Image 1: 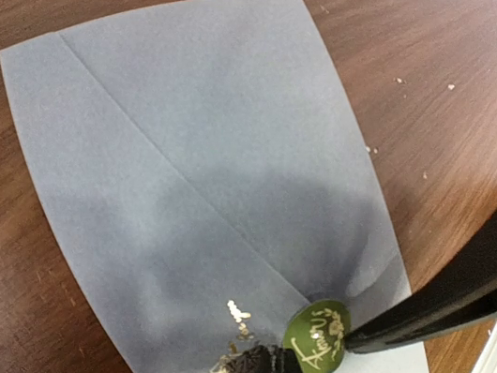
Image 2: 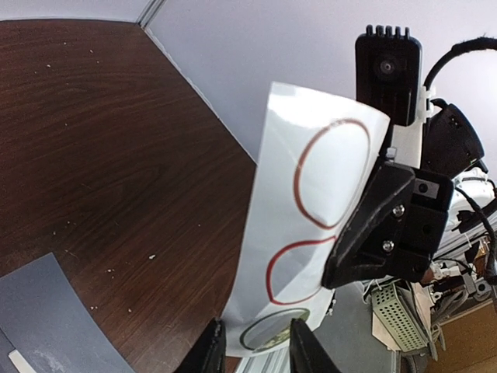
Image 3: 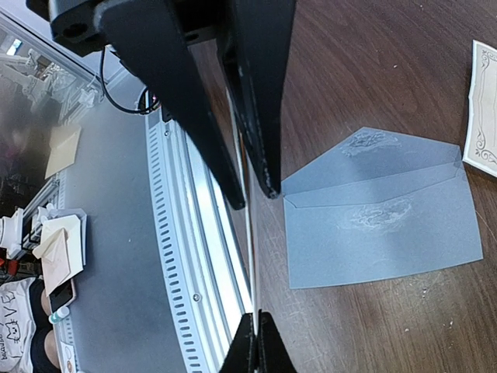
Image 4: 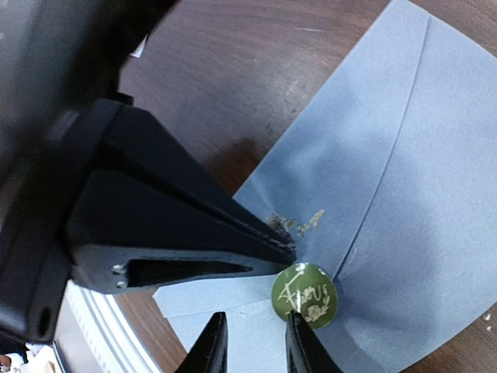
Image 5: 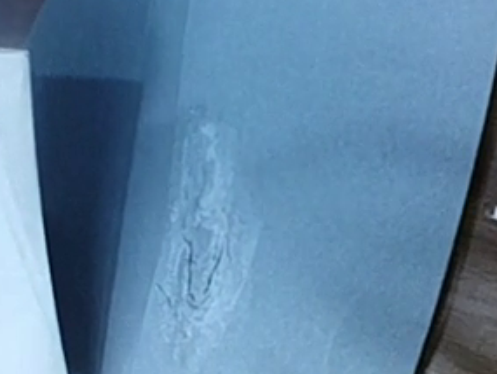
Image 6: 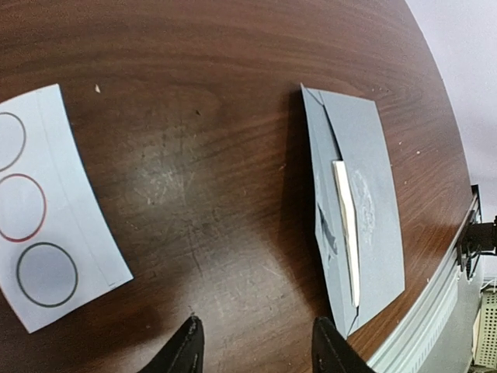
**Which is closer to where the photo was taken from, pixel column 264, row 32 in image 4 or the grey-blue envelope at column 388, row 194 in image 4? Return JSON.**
{"result": "grey-blue envelope at column 388, row 194 in image 4"}

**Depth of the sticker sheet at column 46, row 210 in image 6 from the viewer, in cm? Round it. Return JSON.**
{"result_cm": 10}

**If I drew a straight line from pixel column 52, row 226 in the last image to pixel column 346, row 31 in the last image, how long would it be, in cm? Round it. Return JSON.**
{"result_cm": 35}

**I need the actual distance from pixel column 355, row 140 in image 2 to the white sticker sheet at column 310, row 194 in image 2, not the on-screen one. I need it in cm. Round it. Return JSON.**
{"result_cm": 2}

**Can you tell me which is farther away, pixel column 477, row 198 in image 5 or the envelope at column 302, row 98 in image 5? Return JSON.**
{"result": "envelope at column 302, row 98 in image 5"}

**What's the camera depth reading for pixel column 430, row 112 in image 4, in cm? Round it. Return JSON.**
{"result_cm": 8}

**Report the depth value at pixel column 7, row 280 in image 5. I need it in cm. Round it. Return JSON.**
{"result_cm": 17}

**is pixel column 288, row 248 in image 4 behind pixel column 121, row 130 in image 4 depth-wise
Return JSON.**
{"result": true}

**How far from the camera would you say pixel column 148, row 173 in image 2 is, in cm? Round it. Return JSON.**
{"result_cm": 37}

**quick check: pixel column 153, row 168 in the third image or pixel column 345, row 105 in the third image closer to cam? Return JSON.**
{"result": "pixel column 345, row 105 in the third image"}

